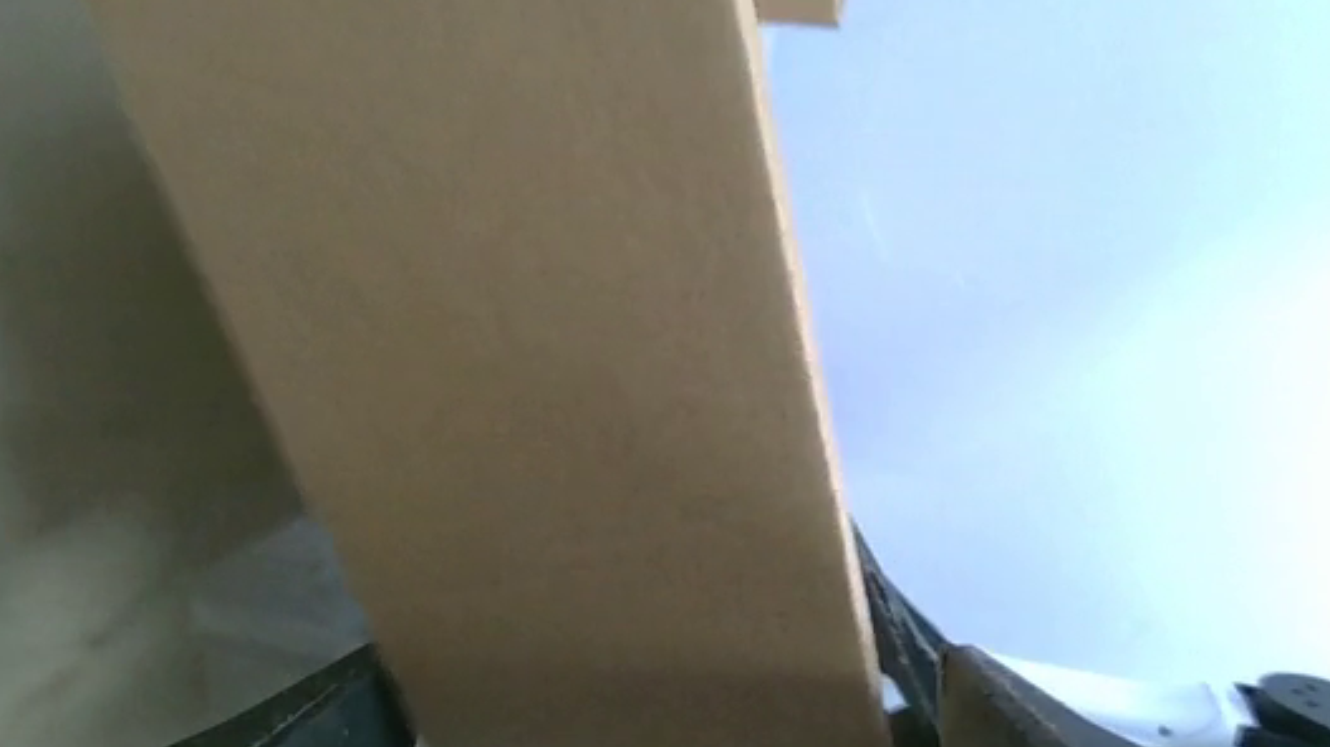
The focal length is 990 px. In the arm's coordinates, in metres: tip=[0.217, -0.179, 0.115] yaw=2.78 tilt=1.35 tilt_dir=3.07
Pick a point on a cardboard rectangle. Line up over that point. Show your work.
Cardboard rectangle: pixel (455, 129)
Going straight down, the gripper lands at: (57, 550)
Offset right in the image ≈ -0.013 m, ignoring height (the point only appears right of the landing spot because of the viewpoint)
Offset up in the image ≈ 0.077 m
Image right, in the arm's axes = (cos(yaw), sin(yaw)) = (cos(2.78), sin(2.78)) = (-0.935, 0.354)
Image up, in the arm's axes = (-sin(yaw), cos(yaw)) = (-0.354, -0.935)
Move = offset right × image right + offset up × image up = -0.013 × (-0.935, 0.354) + 0.077 × (-0.354, -0.935) = (-0.015, -0.077) m
Target = tip + move = (0.217, -0.179) + (-0.015, -0.077) = (0.202, -0.256) m
Distance to move = √((-0.015)² + (-0.077)²) = 0.078 m
Lined up to begin with (within 0.02 m)? 0.078 ≥ 0.02, so no
